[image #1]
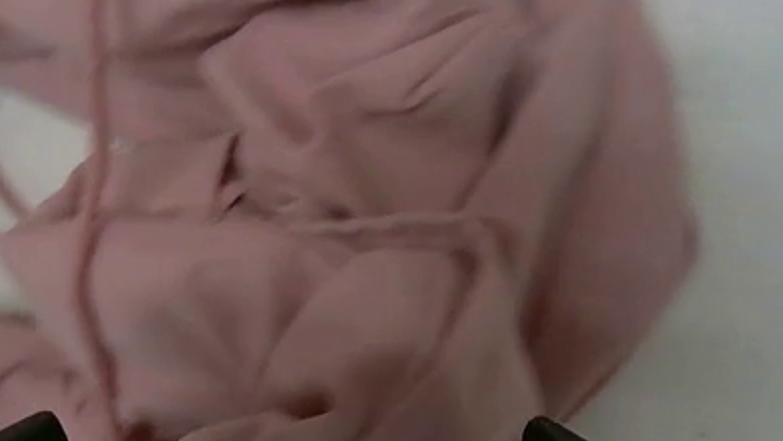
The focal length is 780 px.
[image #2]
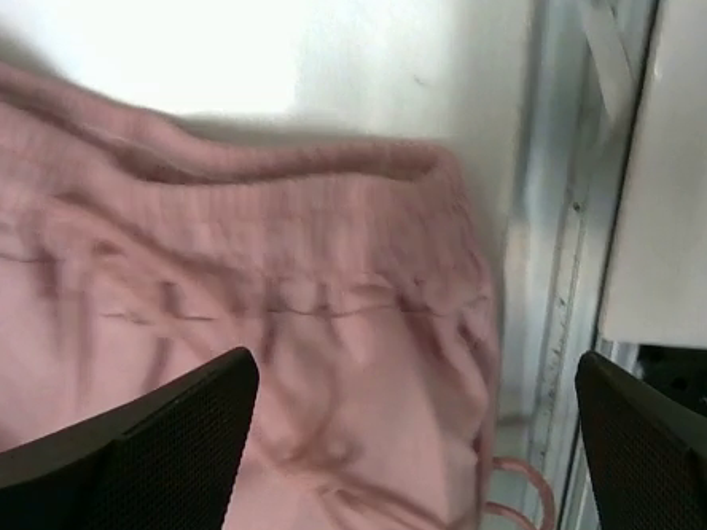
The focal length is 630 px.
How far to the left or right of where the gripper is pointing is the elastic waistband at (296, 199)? left: 43 mm
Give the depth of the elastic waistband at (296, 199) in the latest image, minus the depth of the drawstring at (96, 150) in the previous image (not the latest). -51 mm
